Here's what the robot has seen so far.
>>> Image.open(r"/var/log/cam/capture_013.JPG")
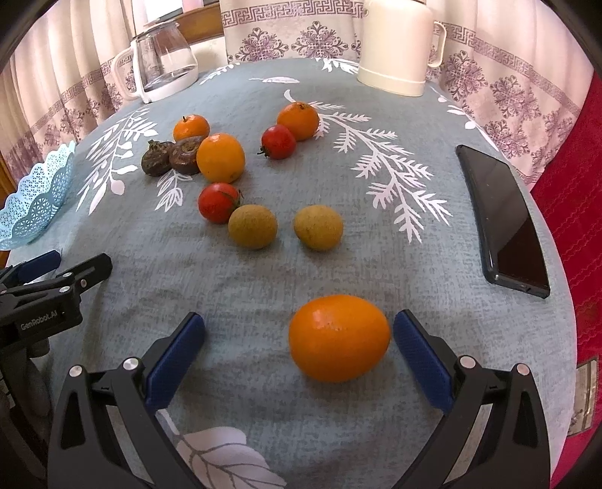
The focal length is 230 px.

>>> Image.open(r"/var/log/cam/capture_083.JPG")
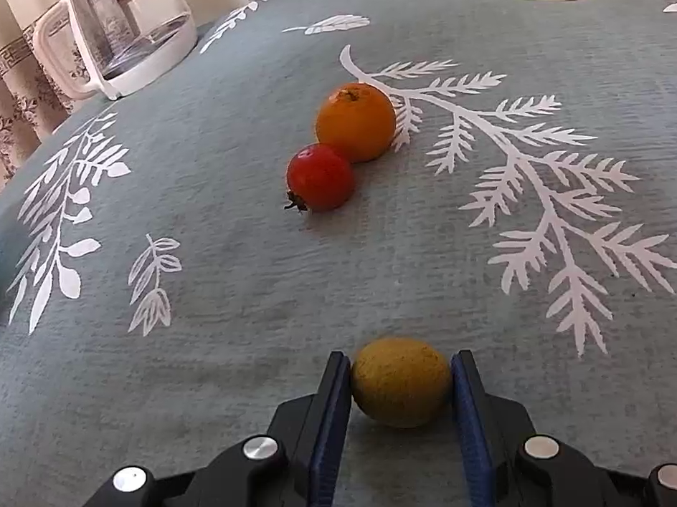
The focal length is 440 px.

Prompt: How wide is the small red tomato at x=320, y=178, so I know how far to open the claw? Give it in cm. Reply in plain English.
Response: Around 3.0 cm, I'd say.

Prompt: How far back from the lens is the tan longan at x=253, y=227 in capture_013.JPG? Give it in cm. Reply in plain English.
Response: Approximately 12.4 cm.

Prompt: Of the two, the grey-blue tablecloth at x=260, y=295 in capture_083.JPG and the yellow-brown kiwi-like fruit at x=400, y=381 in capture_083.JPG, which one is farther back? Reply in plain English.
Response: Looks like the grey-blue tablecloth.

